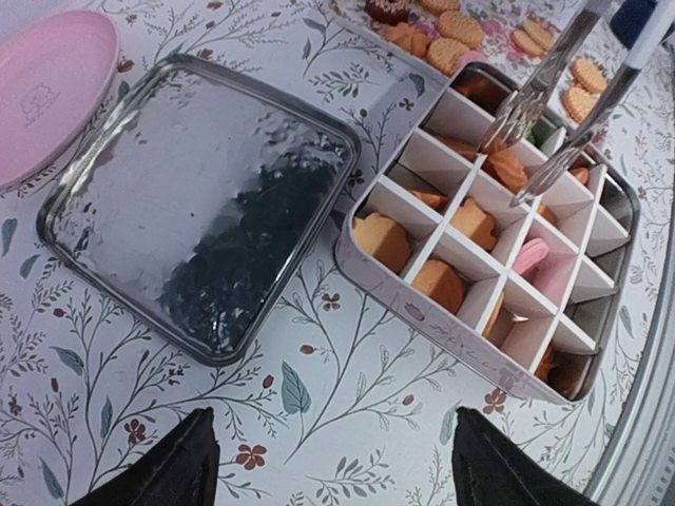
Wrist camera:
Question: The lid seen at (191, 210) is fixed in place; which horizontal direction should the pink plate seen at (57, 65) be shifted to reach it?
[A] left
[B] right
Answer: B

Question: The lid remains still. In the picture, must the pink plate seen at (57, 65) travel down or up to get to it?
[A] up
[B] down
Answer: B

